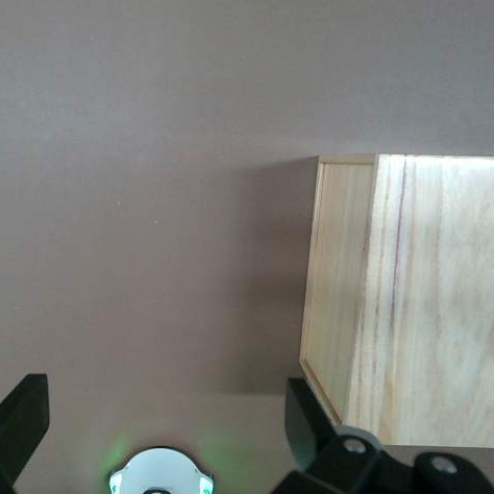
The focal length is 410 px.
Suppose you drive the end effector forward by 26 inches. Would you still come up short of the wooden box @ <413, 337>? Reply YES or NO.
NO
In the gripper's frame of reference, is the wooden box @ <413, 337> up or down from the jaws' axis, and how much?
down: 2.5 inches
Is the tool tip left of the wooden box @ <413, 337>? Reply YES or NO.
YES
